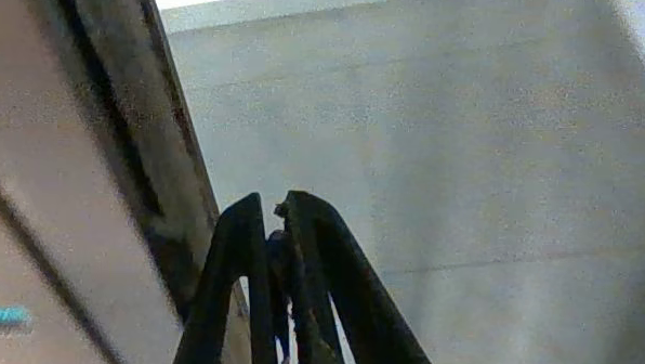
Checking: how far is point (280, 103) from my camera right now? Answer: Approx. 5.2 ft
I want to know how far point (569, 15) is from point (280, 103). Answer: Approx. 2.1 ft
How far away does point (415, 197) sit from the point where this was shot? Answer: Approx. 4.6 ft
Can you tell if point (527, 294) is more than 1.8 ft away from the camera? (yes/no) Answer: Yes
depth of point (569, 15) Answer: Approx. 5.4 ft
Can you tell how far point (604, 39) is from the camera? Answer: Approx. 5.2 ft
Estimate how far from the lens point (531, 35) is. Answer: Approx. 5.3 ft
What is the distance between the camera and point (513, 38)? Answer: Approx. 5.3 ft
